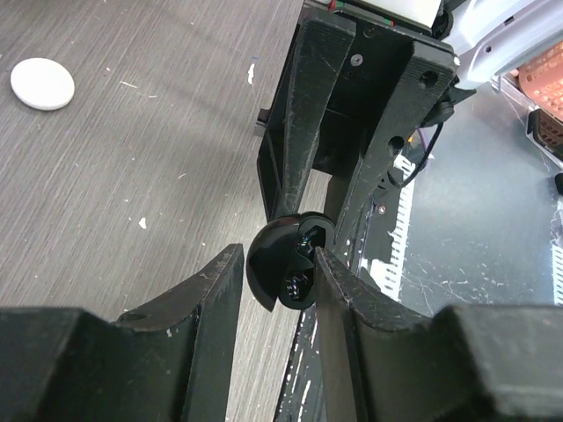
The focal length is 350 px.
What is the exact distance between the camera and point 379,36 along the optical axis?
150mm

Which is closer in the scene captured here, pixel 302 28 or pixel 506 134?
pixel 302 28

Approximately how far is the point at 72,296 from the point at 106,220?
7.3 cm

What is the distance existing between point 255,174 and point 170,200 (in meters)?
0.10

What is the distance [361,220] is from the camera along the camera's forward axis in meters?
0.45

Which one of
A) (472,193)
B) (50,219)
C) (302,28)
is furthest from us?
(472,193)

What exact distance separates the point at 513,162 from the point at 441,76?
0.62 metres

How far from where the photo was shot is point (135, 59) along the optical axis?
37.8 cm

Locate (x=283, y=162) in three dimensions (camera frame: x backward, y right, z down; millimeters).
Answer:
(-169, 1, -25)

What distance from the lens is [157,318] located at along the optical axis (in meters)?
0.07

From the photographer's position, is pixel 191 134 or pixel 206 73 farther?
pixel 206 73

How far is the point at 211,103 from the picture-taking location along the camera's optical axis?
405mm

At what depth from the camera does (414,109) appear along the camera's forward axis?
6.23 inches

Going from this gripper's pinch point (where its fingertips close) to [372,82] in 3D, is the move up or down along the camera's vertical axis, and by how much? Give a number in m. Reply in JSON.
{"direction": "up", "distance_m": 0.081}

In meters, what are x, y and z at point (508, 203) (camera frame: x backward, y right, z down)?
(-0.605, 0.402, -0.016)

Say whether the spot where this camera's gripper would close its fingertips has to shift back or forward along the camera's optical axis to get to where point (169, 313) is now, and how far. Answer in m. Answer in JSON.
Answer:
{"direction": "back", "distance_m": 0.075}

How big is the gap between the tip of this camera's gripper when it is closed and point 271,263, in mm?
6

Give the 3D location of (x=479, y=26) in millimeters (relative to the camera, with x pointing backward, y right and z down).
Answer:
(-255, 148, -139)

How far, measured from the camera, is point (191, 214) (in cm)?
36.1

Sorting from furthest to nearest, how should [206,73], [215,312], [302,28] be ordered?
1. [206,73]
2. [302,28]
3. [215,312]

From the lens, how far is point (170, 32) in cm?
40.6

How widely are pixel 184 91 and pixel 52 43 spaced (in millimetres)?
134

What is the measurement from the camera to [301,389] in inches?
14.23

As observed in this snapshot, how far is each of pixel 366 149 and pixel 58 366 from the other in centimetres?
15.6

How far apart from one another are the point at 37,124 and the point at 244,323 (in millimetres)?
277

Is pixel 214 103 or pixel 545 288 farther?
pixel 545 288

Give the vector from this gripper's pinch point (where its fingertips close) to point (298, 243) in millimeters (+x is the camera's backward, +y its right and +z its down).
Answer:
(-10, 10, -2)
